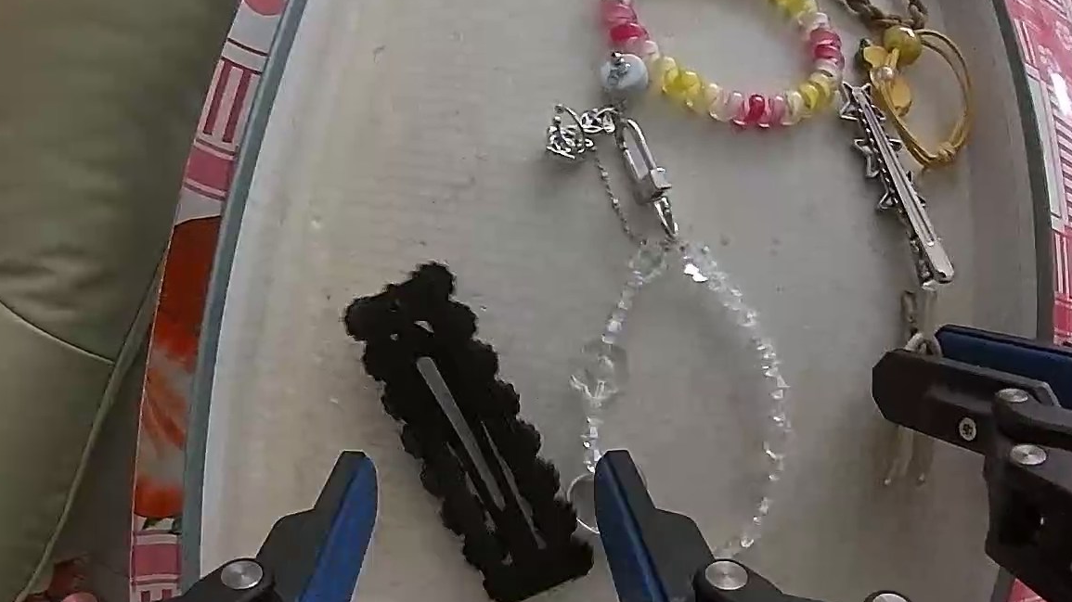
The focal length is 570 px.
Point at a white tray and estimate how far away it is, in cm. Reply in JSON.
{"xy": [440, 17], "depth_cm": 14.4}
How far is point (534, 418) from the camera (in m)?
0.134
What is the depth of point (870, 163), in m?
0.133
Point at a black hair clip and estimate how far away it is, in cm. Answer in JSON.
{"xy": [440, 381], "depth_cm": 13.1}
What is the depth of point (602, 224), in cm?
13.7
